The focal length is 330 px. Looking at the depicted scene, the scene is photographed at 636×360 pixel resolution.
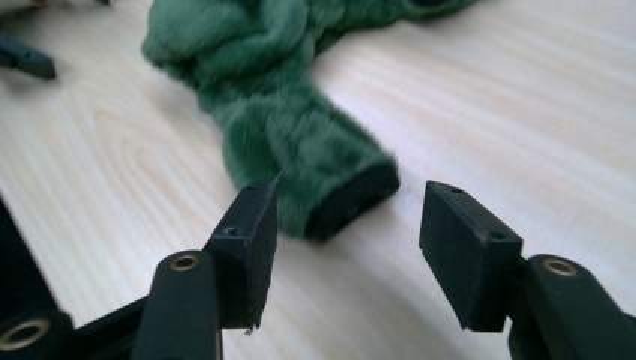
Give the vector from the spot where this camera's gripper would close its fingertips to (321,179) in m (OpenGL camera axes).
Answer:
(-0.007, 0.007, -0.021)

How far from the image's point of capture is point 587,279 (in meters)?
0.060

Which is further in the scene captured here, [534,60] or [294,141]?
[534,60]

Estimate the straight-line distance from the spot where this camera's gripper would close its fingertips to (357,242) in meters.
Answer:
0.037

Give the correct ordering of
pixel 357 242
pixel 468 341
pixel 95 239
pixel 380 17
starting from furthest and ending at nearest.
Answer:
pixel 380 17 > pixel 95 239 > pixel 357 242 > pixel 468 341

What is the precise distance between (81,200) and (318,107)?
0.140 m

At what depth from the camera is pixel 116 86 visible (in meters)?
0.218

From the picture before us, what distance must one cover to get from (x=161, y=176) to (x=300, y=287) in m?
0.099

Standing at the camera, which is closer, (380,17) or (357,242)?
(357,242)

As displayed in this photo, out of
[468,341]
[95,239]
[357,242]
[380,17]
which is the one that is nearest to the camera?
[468,341]

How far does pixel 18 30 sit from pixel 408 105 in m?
0.328

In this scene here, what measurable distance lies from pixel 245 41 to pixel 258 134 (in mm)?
52

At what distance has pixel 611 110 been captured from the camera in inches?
5.88

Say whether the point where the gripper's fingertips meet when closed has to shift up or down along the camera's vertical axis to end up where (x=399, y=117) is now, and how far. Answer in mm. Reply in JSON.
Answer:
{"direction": "up", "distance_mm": 38}

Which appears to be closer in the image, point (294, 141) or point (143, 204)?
point (294, 141)

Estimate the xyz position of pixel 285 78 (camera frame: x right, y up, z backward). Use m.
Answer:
(-0.017, 0.053, -0.170)

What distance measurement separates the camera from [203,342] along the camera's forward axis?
0.047 meters

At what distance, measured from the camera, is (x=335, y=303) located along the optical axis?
0.132 m

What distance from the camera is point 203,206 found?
0.163 m

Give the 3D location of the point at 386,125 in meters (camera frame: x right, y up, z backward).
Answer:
(0.035, 0.028, -0.167)

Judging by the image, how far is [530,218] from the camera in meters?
0.134

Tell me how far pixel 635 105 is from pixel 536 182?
0.062 meters

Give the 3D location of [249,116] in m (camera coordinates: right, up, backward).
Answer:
(-0.031, 0.029, -0.150)

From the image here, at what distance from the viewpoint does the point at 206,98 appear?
6.93 inches

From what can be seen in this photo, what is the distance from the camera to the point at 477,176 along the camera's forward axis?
146mm

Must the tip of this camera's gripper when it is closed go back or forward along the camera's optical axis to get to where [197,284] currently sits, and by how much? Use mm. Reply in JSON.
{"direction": "back", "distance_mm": 53}

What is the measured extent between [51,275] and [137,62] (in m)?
0.145
